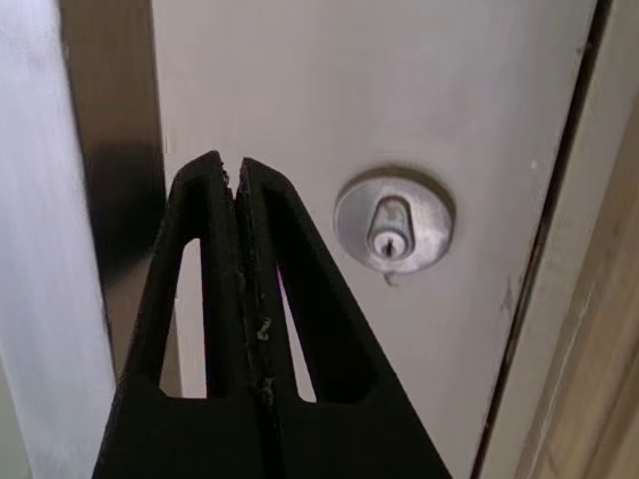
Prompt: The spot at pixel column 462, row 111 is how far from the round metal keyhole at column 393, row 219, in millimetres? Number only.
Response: 55

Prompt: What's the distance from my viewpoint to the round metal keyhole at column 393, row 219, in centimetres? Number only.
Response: 32.9

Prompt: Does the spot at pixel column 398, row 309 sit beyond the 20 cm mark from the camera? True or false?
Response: true

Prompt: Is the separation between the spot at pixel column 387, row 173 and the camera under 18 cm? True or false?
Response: false

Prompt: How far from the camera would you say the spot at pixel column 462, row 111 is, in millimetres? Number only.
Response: 300

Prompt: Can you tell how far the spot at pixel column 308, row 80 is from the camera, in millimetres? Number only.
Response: 304

